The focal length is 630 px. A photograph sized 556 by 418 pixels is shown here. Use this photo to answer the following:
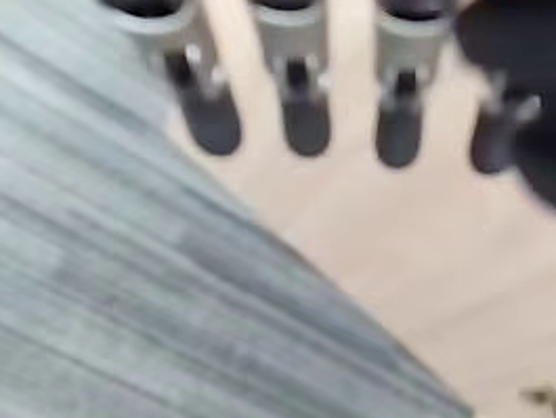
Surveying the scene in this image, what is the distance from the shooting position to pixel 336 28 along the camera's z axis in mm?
352

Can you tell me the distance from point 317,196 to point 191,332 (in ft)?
0.638

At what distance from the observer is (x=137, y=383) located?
571 mm

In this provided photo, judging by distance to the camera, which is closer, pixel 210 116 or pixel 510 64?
pixel 510 64

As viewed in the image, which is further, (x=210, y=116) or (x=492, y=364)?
(x=492, y=364)

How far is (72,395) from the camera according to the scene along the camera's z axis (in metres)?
0.555

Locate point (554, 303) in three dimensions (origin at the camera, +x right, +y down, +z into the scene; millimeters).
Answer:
(181, 60, 391)

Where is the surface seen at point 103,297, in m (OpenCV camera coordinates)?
(-0.149, 0.078, 0.591)

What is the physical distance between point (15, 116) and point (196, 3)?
558 mm

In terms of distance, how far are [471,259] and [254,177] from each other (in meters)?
0.200

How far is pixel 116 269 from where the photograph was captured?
1.973ft

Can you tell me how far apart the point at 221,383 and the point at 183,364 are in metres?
0.038

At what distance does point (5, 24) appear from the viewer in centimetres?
65.8

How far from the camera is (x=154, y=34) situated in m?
0.119

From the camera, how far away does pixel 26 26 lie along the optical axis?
66.3 cm

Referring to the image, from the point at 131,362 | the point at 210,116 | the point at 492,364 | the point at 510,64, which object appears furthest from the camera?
the point at 131,362

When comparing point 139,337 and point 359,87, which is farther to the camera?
point 139,337

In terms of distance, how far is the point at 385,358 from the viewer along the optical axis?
2.095ft

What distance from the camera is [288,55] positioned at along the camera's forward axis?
5.68 inches

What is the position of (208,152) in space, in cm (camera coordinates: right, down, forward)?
(-1.8, -1.5, 18.0)

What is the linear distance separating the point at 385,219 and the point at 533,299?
0.392 feet

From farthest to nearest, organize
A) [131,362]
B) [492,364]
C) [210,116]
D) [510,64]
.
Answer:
1. [131,362]
2. [492,364]
3. [210,116]
4. [510,64]

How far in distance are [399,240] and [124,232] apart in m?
0.272
